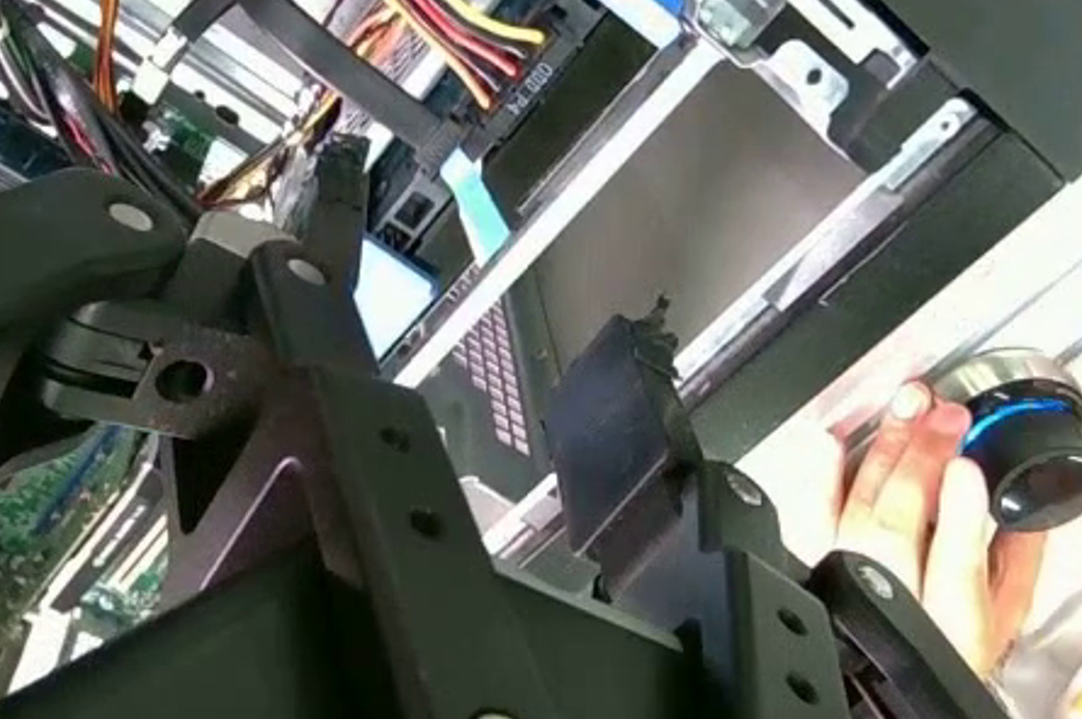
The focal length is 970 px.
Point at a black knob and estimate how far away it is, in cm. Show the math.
Location: (1046, 477)
Opposite edges: (993, 353), (1064, 521)
Apparent size = √((1064 - 993)² + (521 - 353)²) = 182 px
Real size ≈ 7.3 cm
Distance from the camera = focal length · real size / apparent size = 970 · 7.3 / 182 = 38.9 cm
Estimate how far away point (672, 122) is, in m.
0.313
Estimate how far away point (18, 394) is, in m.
0.097
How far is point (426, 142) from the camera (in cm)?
18.4
